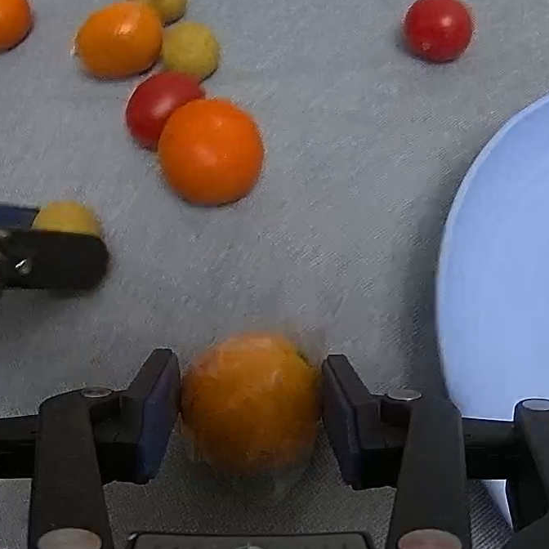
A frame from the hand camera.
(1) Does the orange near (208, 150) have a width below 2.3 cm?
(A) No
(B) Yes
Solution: A
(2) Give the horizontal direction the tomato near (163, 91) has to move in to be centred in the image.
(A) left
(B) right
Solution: B
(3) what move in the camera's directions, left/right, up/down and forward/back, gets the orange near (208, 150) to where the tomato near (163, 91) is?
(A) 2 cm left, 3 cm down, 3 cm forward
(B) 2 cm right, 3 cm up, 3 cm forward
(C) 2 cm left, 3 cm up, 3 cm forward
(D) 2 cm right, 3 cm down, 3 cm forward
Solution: C
